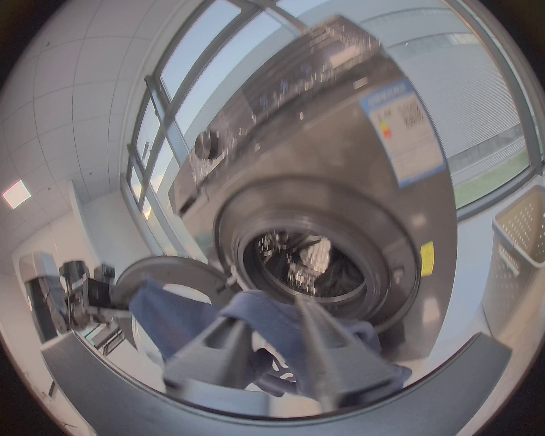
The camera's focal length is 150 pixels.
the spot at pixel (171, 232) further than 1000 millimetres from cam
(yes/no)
Yes
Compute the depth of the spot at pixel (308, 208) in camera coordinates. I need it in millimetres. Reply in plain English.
Looking through the camera, the spot at pixel (308, 208) is about 218 millimetres away.
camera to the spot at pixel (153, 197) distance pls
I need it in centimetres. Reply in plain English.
The spot at pixel (153, 197) sits 206.5 centimetres from the camera.
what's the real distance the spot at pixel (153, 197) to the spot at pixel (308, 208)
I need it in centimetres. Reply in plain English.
distance from the spot at pixel (153, 197) to the spot at pixel (308, 208) is roughly 281.1 centimetres
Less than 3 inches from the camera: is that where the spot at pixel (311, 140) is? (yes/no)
No
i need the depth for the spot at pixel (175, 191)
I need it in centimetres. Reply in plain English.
The estimated depth of the spot at pixel (175, 191) from the camera is 36.6 centimetres.
